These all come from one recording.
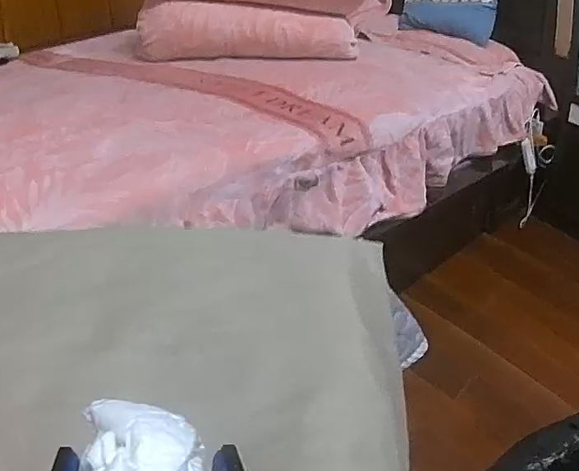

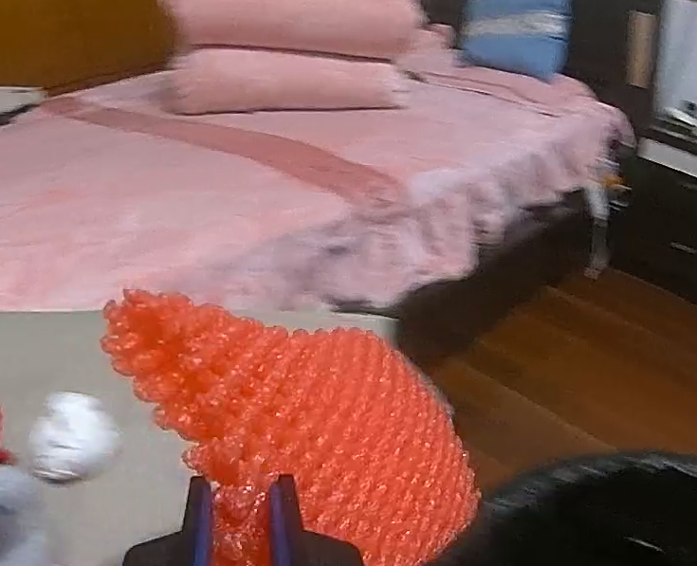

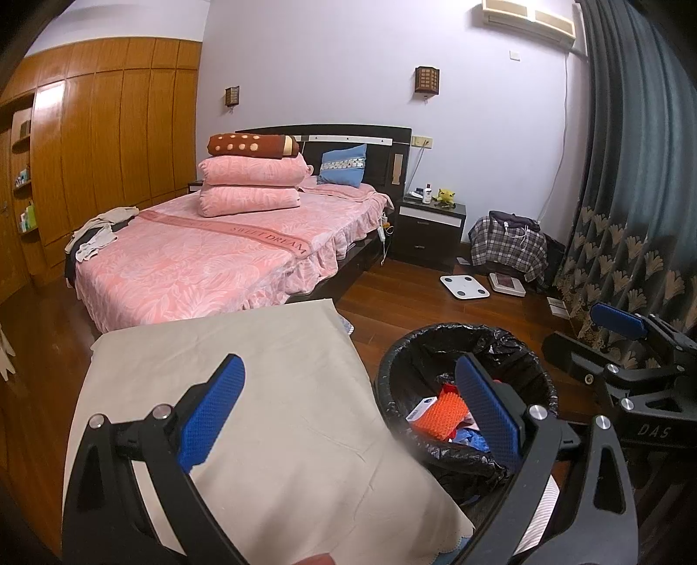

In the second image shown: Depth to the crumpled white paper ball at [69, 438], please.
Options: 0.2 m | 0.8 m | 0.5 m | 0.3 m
0.3 m
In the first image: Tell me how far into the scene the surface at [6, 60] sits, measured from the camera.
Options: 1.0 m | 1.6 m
1.6 m
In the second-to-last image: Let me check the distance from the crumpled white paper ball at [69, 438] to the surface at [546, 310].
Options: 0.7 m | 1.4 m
1.4 m
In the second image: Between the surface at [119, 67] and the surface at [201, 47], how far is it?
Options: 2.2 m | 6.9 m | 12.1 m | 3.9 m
2.2 m
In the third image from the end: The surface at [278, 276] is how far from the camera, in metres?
0.4 m.
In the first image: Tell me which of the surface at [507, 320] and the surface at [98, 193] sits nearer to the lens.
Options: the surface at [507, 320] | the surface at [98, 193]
the surface at [98, 193]
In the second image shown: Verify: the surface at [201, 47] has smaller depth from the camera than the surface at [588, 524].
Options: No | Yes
No
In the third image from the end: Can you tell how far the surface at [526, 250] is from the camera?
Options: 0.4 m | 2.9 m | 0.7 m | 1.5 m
1.5 m
